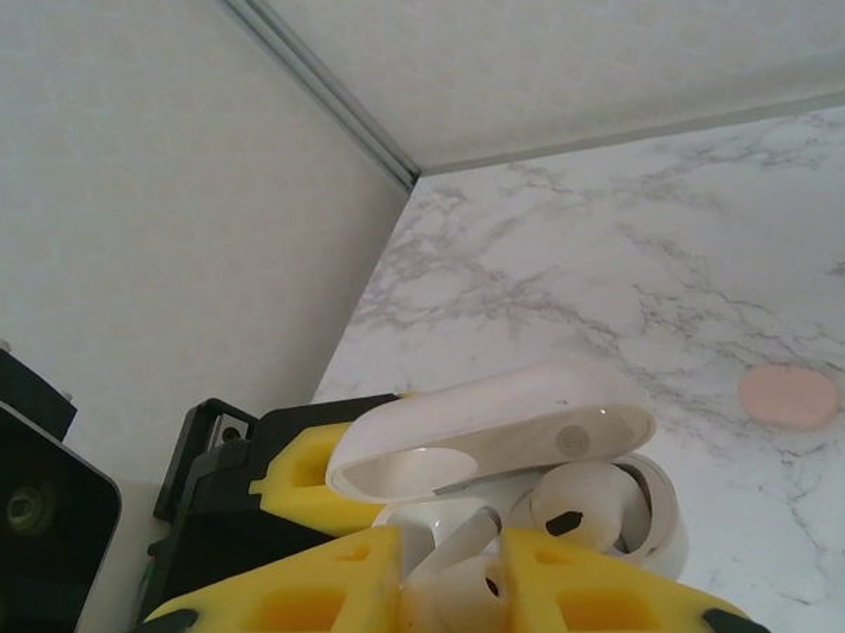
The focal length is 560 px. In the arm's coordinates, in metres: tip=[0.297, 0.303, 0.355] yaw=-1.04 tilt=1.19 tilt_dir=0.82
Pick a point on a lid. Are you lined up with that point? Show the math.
Lid: at (563, 410)
Where the gripper would land, going straight down: (458, 554)
Error right in the image ≈ 0.027 m
Error up in the image ≈ 0.016 m
Image right, in the arm's axes = (cos(yaw), sin(yaw)) = (cos(-1.04), sin(-1.04)) = (0.506, -0.862)
Image up, in the arm's axes = (-sin(yaw), cos(yaw)) = (0.862, 0.506)
Move = error right * image right + error up * image up = 0.027 * (0.506, -0.862) + 0.016 * (0.862, 0.506) = (0.027, -0.015) m
New position = tip + move = (0.297, 0.303) + (0.027, -0.015) = (0.324, 0.288) m
Length of the move = sqrt(0.027^2 + (-0.015)^2) = 0.031 m
Lined up (within 0.02 m)? 0.031 >= 0.02, so no
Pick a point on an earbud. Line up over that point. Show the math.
Earbud: at (587, 504)
Where the gripper would land, going straight down: (458, 554)
Error right in the image ≈ 0.023 m
Error up in the image ≈ 0.005 m
Image right, in the arm's axes = (cos(yaw), sin(yaw)) = (cos(-1.04), sin(-1.04)) = (0.506, -0.862)
Image up, in the arm's axes = (-sin(yaw), cos(yaw)) = (0.862, 0.506)
Move = error right * image right + error up * image up = 0.023 * (0.506, -0.862) + 0.005 * (0.862, 0.506) = (0.016, -0.017) m
New position = tip + move = (0.297, 0.303) + (0.016, -0.017) = (0.313, 0.286) m
Length of the move = sqrt(0.016^2 + (-0.017)^2) = 0.023 m
Lined up before the move (within 0.02 m)? 0.023 >= 0.02, so no
